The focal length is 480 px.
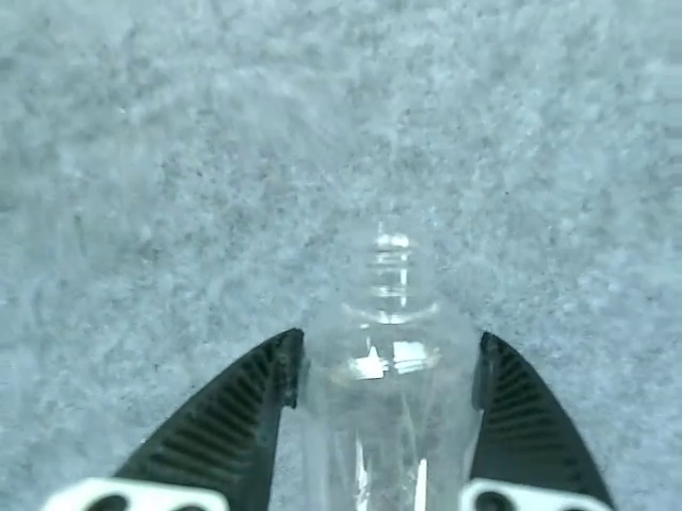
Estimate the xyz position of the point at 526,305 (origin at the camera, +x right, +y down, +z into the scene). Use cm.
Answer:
(5.3, 1.5, 14.7)

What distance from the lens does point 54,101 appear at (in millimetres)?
128

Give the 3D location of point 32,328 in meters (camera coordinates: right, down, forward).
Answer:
(-0.097, 0.022, 0.146)

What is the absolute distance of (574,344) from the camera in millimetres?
151

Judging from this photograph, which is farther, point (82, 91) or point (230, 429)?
point (82, 91)

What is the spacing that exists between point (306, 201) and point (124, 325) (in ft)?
0.221

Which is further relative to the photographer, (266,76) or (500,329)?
(500,329)

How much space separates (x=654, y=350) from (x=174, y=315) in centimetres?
15.0

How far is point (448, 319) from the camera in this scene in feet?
0.455

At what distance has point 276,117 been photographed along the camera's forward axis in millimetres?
130

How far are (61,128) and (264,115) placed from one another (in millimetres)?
55

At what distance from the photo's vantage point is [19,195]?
135 mm

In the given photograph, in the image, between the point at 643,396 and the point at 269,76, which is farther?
the point at 643,396

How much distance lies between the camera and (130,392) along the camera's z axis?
15.2 centimetres

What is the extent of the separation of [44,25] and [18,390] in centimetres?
10.9

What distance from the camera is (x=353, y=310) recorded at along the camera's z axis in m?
0.138

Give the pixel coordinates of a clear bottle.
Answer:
(391, 309)

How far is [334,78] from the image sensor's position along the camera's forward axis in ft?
0.419
